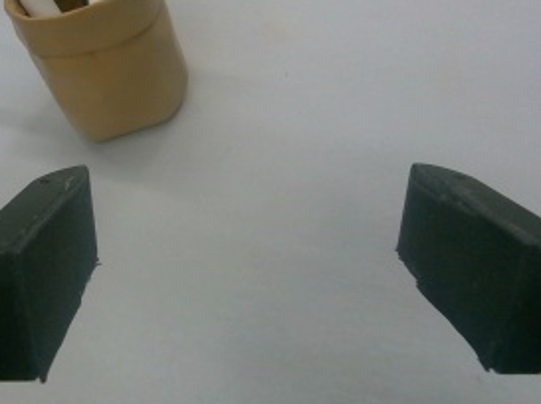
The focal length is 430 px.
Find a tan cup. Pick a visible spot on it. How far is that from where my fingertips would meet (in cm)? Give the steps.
Where the fingertips would meet: pixel (251, 218), depth ≈ 11.2 cm
Tan cup: pixel (106, 52), depth ≈ 18.0 cm
Ahead = object depth − fingertip depth = 18.0 − 11.2 = 6.8 cm
Right of the fingertips ≈ -5.5 cm
Down from the fingertips ≈ -6.6 cm
Straight-line distance = √(ahead² + right² + down²) = √(6.8² + (-5.5)² + (-6.6)²) = 11.0 cm
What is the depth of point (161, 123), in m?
0.231
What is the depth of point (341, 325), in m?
0.162
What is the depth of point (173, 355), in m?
0.164
